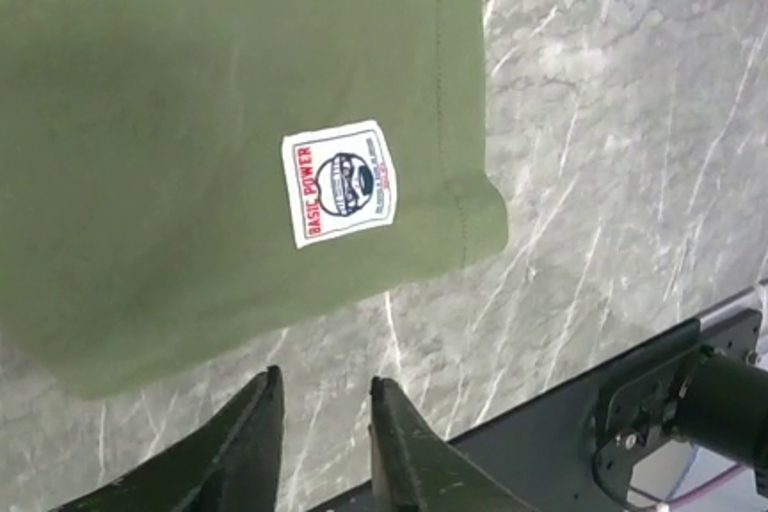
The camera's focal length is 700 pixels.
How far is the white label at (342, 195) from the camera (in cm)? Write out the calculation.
True size ≈ 3.9 cm
Edge pixels: (330, 128), (349, 233)
Apparent size = √((349 − 330)² + (233 − 128)²) = 107 px
Depth = focal length × true size / apparent size = 700 × 3.9 / 107 = 25.5 cm
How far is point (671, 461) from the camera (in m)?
0.51
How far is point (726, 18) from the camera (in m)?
0.38
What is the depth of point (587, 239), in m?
0.36
